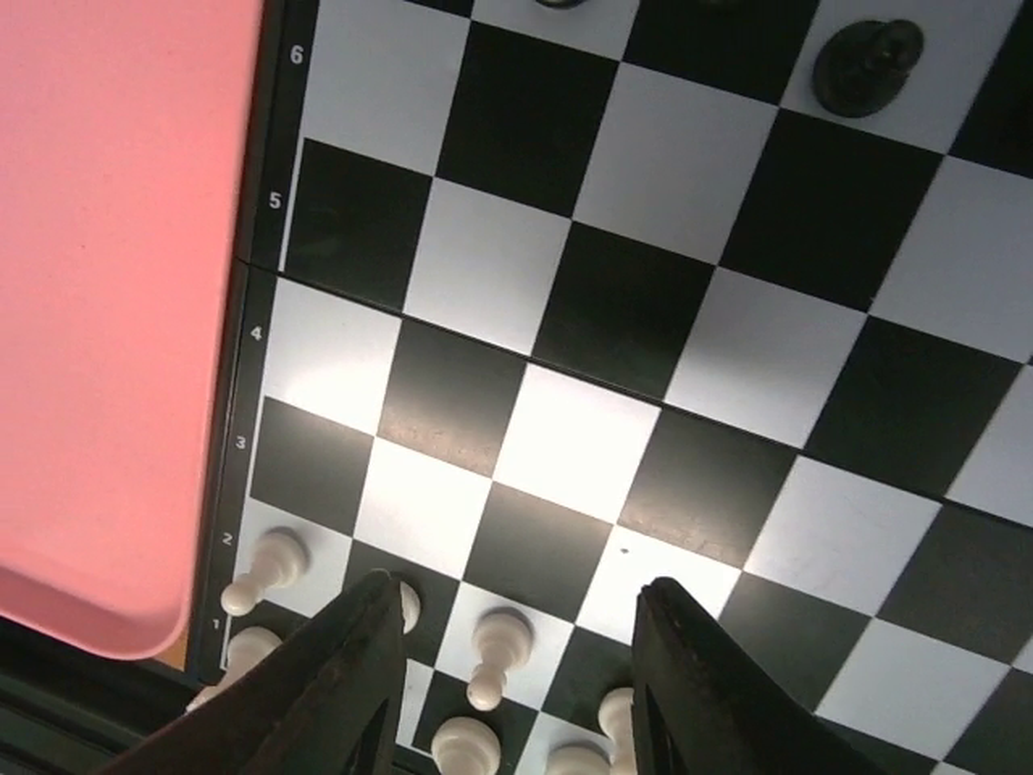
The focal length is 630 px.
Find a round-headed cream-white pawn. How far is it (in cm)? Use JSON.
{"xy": [464, 746], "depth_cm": 17.3}
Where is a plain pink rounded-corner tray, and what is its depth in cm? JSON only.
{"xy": [126, 92], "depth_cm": 15.9}
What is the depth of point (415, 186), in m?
0.139
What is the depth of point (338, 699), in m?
0.066
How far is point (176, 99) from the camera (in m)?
0.156
